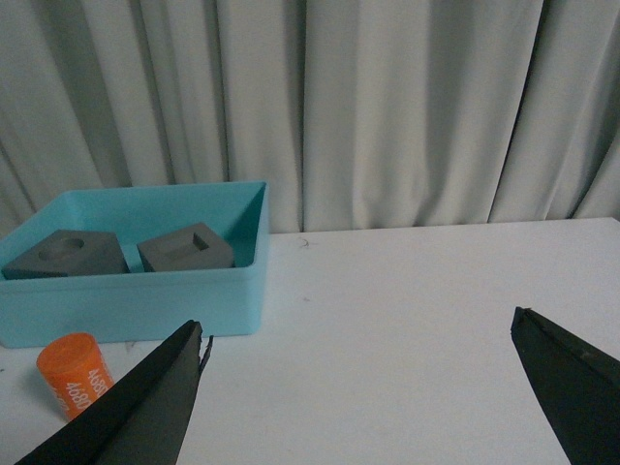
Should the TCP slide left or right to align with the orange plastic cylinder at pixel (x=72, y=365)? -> Left, judging by the image.
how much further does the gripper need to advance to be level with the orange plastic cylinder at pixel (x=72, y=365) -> Estimated 14.8 centimeters.
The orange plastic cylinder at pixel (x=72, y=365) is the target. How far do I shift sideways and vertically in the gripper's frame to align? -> You'd move 20.9 centimeters to the left and 18.5 centimeters down.
